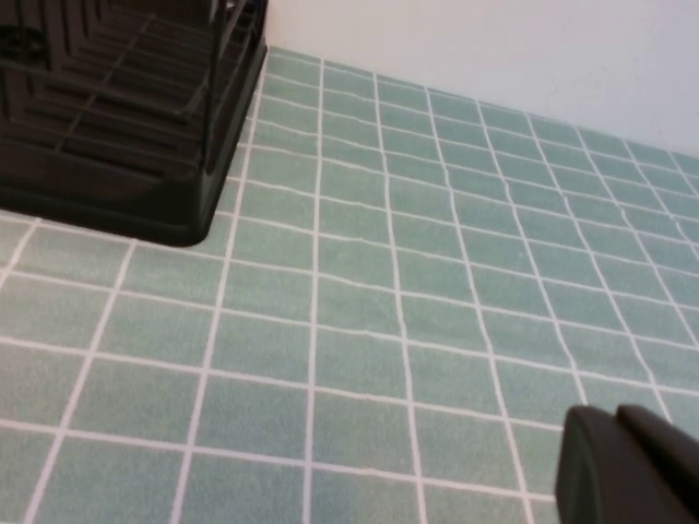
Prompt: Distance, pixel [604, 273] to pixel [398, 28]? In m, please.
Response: 0.254 m

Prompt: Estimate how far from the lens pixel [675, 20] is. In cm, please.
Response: 51.7 cm

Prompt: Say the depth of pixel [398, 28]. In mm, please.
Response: 527 mm

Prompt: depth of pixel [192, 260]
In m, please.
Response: 0.326 m

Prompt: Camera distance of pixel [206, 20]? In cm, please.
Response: 51.6 cm

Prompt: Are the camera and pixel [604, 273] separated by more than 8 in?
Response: yes

